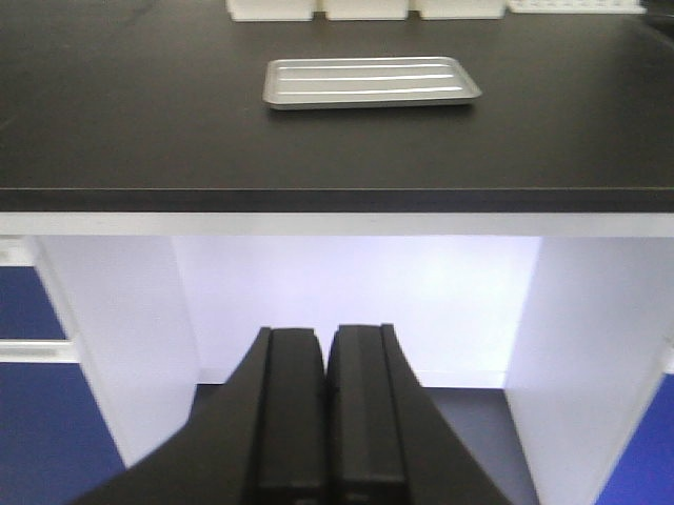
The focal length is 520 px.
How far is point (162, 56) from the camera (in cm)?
72.0
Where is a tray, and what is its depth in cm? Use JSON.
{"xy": [370, 82], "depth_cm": 61.9}
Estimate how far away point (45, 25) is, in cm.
88.2
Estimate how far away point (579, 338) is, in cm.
79.9
